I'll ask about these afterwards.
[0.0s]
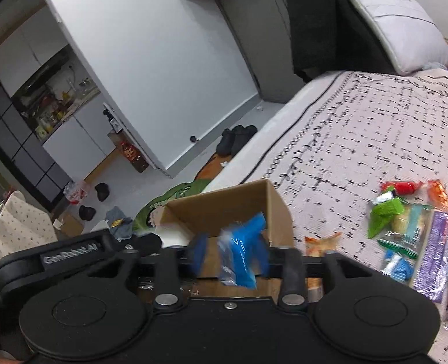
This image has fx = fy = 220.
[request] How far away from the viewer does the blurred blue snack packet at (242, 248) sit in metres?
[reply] ~0.122 meters
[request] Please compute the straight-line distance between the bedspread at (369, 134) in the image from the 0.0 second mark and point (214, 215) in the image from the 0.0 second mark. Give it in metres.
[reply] ~0.294 meters
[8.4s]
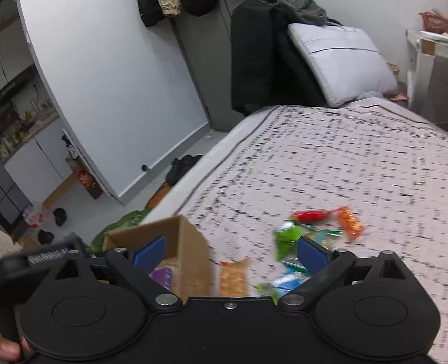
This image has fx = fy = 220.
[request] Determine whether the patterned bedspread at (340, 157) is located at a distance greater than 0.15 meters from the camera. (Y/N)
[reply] Y
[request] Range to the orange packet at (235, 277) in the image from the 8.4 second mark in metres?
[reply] ~0.263 meters
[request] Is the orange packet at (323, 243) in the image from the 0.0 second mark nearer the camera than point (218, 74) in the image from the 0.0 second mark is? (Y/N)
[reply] Y
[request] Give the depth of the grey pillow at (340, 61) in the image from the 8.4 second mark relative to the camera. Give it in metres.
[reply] ~0.470 meters
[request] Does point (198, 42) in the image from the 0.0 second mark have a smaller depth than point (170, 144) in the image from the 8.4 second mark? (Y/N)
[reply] Y
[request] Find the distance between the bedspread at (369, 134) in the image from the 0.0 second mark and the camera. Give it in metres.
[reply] ~0.305 meters
